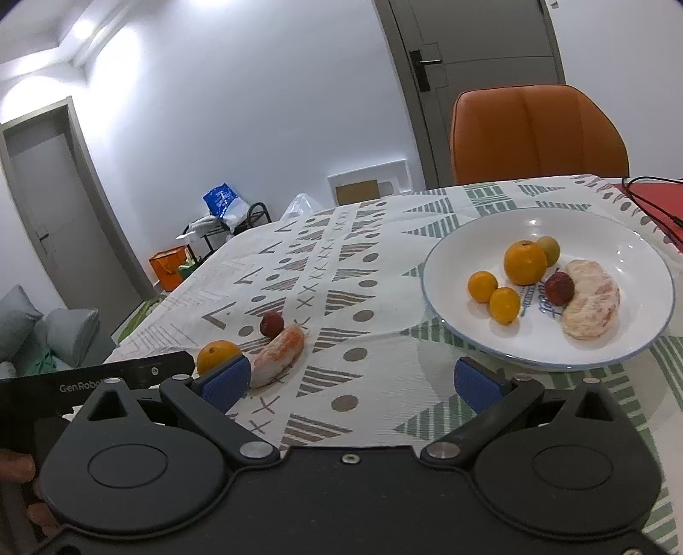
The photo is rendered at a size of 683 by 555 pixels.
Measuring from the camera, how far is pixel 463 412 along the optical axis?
172 mm

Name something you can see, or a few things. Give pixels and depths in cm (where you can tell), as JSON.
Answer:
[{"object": "bigger orange", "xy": [525, 261], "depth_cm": 22.9}, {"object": "plate", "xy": [640, 341]}, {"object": "orange chair", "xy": [538, 132], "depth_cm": 62.1}, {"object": "dark red fruit", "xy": [560, 288], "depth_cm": 20.1}, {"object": "yellow-green fruit", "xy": [548, 249], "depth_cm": 23.9}, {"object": "peeled citrus segment", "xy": [591, 305], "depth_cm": 17.6}]

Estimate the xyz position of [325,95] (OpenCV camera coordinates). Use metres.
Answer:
(-0.139, -1.002, 1.504)

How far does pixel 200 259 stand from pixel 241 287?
205.3cm

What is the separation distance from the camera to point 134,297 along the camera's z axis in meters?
2.376

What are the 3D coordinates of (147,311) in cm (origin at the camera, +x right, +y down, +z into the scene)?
(-172.1, 24.3, 228.9)

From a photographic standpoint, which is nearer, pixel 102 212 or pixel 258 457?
pixel 258 457

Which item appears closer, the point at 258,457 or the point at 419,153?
the point at 258,457

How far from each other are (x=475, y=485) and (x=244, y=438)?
0.154 feet

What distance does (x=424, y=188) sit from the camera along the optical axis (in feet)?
5.525

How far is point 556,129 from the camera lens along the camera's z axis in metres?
0.595

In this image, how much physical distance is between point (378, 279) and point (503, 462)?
0.277 meters

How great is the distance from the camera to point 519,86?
62.9 cm

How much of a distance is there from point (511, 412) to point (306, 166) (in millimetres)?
1862

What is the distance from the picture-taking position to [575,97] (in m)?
0.546

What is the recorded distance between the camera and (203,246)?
7.191 ft

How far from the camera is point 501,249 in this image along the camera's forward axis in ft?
0.907

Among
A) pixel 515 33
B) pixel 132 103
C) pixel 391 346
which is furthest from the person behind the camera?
pixel 132 103
